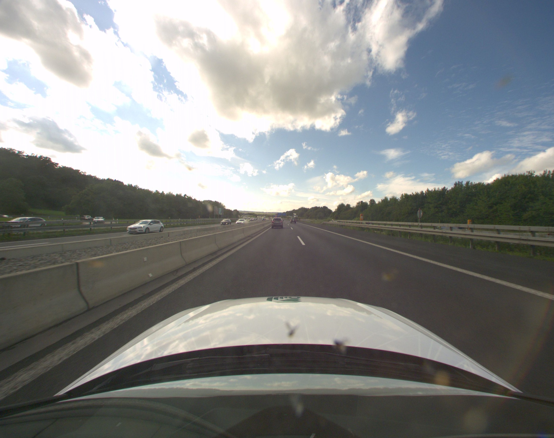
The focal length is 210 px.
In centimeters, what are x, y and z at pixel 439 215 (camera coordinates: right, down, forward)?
(4345, -72, 5664)

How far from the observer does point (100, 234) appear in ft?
67.9

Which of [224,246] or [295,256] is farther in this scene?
[224,246]

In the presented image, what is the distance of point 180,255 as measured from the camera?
7105 millimetres

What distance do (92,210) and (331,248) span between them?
92.6m

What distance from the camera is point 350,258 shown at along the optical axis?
7798 millimetres

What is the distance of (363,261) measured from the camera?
7.25 m

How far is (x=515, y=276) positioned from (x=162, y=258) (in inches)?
367

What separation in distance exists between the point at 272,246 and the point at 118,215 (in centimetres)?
8128

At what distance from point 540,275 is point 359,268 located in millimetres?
4269

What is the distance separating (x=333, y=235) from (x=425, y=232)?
642 centimetres

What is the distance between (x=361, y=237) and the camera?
1605 cm

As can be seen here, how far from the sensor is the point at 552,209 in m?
36.0

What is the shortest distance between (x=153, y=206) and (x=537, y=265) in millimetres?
93238

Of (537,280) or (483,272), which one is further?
(483,272)

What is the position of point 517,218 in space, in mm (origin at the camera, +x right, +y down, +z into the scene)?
(47073, 108, 41318)

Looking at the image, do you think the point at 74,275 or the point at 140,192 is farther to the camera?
the point at 140,192

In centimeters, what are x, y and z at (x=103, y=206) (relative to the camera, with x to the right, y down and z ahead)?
(-5986, -360, 6988)

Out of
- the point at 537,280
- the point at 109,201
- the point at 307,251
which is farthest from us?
the point at 109,201

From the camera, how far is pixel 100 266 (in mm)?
4082

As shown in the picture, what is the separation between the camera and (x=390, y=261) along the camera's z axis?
282 inches

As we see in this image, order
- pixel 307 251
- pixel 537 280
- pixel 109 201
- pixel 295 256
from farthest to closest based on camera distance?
pixel 109 201 → pixel 307 251 → pixel 295 256 → pixel 537 280

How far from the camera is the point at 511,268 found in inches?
231
